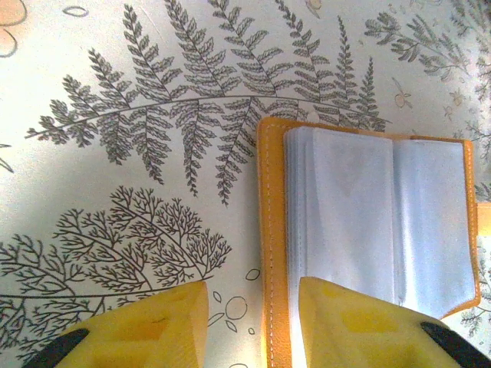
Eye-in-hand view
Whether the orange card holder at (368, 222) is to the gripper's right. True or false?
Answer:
true
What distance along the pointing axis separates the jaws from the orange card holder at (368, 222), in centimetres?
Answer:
4.5 centimetres
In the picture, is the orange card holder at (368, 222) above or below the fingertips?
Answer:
above
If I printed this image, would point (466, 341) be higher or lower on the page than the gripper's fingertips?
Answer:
lower
